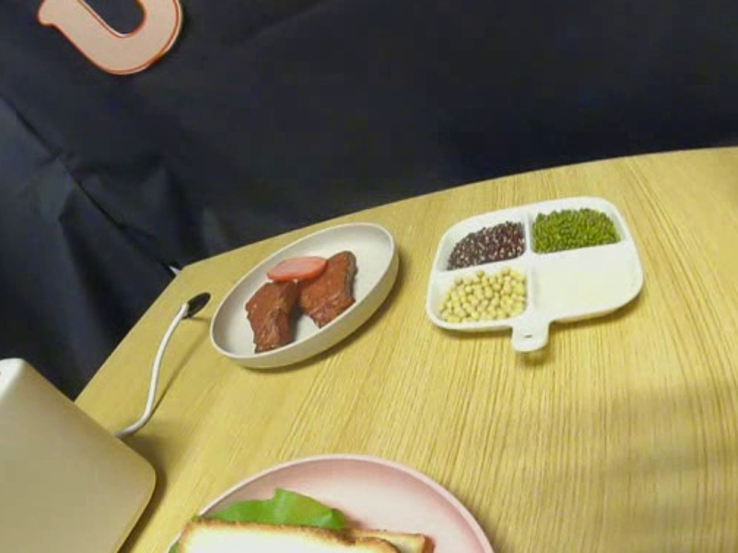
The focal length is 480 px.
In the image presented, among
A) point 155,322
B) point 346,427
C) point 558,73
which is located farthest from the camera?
point 155,322

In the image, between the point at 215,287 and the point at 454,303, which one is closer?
the point at 454,303

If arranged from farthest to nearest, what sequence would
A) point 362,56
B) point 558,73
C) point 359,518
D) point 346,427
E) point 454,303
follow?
point 362,56 > point 558,73 > point 454,303 > point 346,427 > point 359,518

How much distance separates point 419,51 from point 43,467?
63.3 centimetres

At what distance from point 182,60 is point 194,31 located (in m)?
0.075

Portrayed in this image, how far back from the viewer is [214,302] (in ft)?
2.018

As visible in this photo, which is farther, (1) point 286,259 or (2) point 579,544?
(1) point 286,259

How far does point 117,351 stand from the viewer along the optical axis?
2.083 feet

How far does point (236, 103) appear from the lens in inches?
28.88

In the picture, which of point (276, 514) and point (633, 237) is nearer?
point (276, 514)

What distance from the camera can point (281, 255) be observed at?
1.820 feet

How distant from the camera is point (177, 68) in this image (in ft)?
2.328

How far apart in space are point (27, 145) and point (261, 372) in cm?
97.1

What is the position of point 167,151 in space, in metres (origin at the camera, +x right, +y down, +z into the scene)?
(-0.393, -0.311, 0.896)

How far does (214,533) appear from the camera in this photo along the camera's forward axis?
178mm

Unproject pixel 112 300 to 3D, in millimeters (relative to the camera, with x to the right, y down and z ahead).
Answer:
(-595, 42, 1012)

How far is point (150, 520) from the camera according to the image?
0.293m

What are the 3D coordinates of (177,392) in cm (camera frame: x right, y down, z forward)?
(-19.3, 13.0, 44.5)

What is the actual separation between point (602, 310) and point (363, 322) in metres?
0.200

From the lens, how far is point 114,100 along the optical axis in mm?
818

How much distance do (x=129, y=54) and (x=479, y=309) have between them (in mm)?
799

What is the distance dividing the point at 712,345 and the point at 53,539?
44.1 cm

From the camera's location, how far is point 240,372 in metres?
0.426
